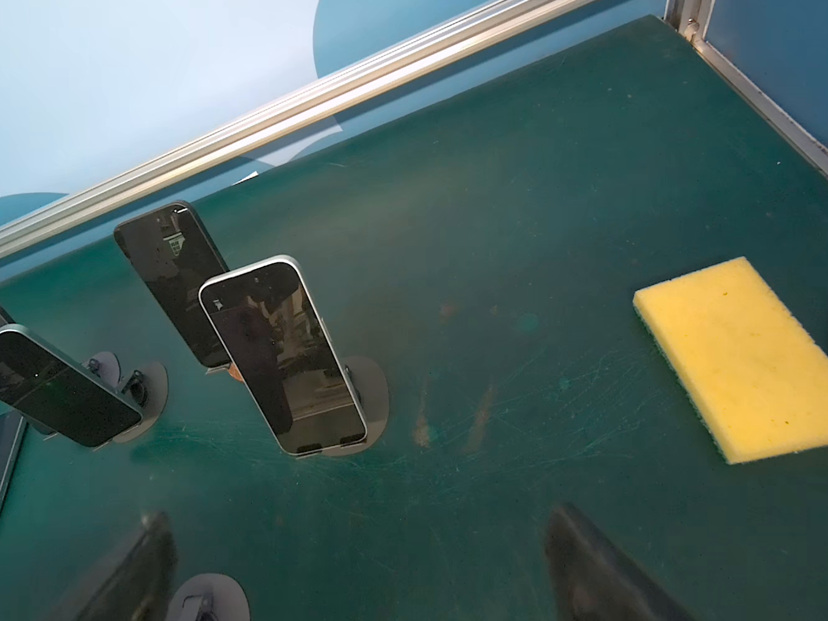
(1) Relative to the gripper, which way, right or left in the camera view, is the white-rimmed phone at 258,307's sideways misalignment? Return JSON.
Solution: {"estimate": "left"}
(2) If you widened the canvas to add room next to the yellow rectangular sponge on the side away from the dark phone at 171,252, which edge would you extend, left or right? Return JSON.
Solution: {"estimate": "right"}
(3) Suppose the yellow rectangular sponge and the white-rimmed phone at 258,307 switched positions. On which side of the white-rimmed phone at 258,307 would the yellow rectangular sponge then be, right or left? Return JSON.
Solution: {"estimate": "left"}
